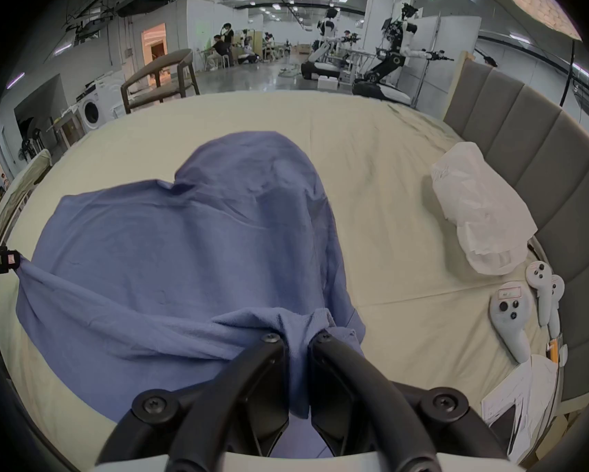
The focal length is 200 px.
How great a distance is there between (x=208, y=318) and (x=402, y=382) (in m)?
0.19

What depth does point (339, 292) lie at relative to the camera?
175mm

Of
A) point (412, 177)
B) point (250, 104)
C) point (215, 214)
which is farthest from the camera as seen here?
point (250, 104)

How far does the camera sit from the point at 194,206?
222mm

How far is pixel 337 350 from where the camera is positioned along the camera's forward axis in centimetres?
7.3

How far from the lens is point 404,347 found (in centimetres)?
14.6

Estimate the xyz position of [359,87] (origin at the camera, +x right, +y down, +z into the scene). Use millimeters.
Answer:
(710, -1672, 1711)

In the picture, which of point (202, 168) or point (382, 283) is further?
point (202, 168)

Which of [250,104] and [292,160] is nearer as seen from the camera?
[292,160]

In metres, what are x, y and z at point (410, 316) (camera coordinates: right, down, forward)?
(0.117, 0.081, 0.164)

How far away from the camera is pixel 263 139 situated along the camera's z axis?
0.913ft

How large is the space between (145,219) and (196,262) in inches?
4.60

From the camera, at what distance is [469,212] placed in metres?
0.19

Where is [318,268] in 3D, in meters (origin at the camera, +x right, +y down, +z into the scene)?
(0.022, 0.030, 0.179)

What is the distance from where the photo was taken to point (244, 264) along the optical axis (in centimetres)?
17.8

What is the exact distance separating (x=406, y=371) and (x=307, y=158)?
0.950 ft

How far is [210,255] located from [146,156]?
1.097 feet

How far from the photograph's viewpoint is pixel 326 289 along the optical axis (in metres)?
0.18

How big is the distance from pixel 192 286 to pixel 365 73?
264.7cm

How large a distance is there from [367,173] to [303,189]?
0.14 meters

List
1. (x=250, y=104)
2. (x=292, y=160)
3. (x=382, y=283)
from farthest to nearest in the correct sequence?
1. (x=250, y=104)
2. (x=292, y=160)
3. (x=382, y=283)

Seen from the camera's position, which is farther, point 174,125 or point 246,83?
point 246,83

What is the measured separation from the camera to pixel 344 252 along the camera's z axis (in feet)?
0.68
